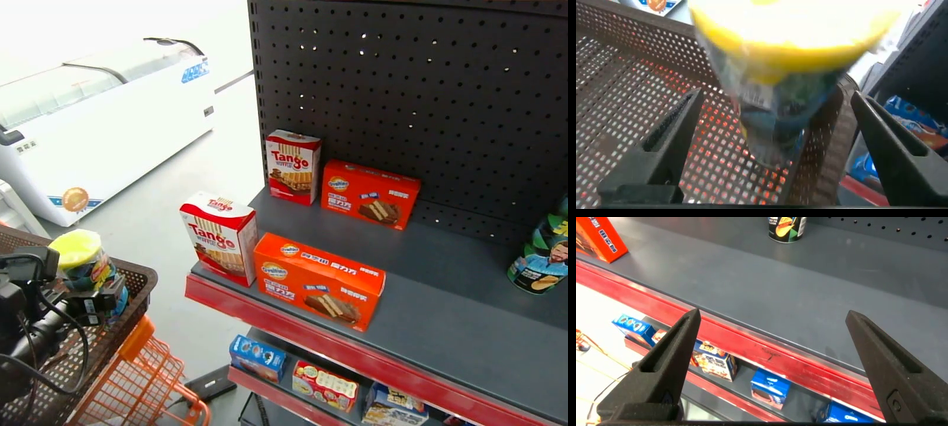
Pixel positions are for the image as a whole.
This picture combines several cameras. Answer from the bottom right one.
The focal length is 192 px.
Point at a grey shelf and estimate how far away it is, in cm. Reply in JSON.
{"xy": [809, 286], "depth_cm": 31.9}
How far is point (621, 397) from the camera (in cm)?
6.5
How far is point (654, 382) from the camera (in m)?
0.07
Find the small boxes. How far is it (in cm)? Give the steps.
Pixel: (771, 385)
Opposite edges: (752, 380), (787, 396)
Apparent span = sqrt((787 - 752)^2 + (396 - 380)^2) = 38 px
True span ≈ 8.8 cm
Distance from the camera = focal length * true span / apparent span = 192 * 8.8 / 38 = 44.5 cm
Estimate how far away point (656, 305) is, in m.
0.30
